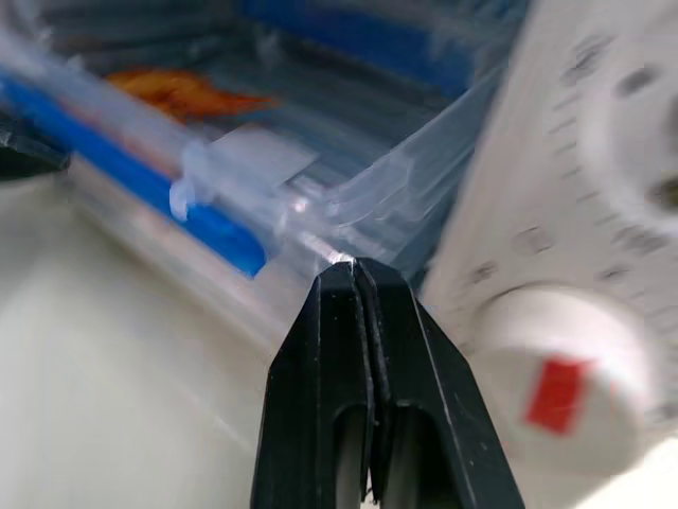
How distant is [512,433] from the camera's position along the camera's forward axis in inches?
3.97

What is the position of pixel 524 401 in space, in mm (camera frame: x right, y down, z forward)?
(43, 33, 93)

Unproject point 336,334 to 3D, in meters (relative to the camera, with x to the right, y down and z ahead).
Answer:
(0.000, 0.013, 0.067)

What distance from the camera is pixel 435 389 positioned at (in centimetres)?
6.0

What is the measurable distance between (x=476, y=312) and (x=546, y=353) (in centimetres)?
2.3

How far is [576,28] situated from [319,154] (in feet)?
0.485

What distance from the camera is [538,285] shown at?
3.76 inches

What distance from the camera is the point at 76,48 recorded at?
228 mm

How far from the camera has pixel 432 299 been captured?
4.60 inches

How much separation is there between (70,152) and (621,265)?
7.95 inches

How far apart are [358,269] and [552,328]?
4.3cm

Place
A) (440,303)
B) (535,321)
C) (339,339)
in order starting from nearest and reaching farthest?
(339,339) → (535,321) → (440,303)

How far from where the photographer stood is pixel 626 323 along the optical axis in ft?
0.285

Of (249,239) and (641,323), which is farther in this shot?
(249,239)

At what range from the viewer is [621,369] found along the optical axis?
0.083m

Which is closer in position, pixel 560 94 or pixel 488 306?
pixel 560 94

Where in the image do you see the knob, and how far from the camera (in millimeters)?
[566,386], 86 millimeters

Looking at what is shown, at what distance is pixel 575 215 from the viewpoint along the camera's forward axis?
85 millimetres
